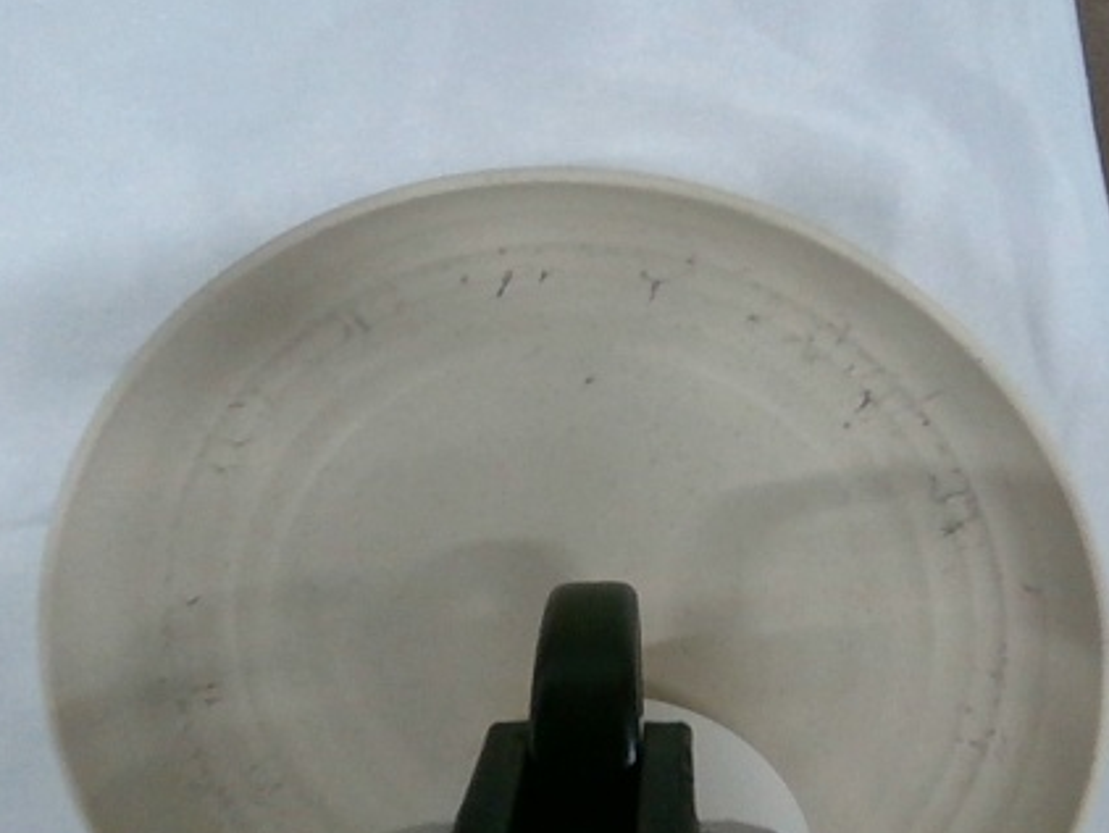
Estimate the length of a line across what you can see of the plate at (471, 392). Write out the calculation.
Physical size: about 22.2 cm
Edge pixels: (54, 532), (1084, 548)
Size in pixels = sqrt((1084 - 54)^2 + (548 - 532)^2) = 1030 px
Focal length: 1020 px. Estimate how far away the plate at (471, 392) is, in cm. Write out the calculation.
Distance from the camera = focal length * physical size / size in pixels = 1020 * 22.2 / 1030 = 22.0 cm
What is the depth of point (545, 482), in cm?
22.8
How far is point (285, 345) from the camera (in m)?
0.215
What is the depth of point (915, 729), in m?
0.237
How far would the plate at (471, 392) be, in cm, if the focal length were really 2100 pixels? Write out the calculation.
Distance from the camera = focal length * physical size / size in pixels = 2100 * 22.2 / 1030 = 45.3 cm
